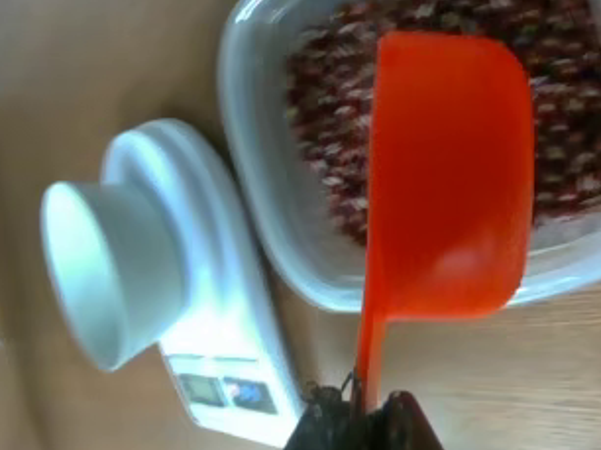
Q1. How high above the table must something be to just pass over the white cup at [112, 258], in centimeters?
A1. 8.7

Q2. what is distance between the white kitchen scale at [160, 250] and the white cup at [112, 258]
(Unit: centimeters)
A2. 3.1

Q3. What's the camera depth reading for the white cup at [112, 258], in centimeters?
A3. 34.7

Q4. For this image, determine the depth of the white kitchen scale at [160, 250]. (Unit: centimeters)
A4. 37.3

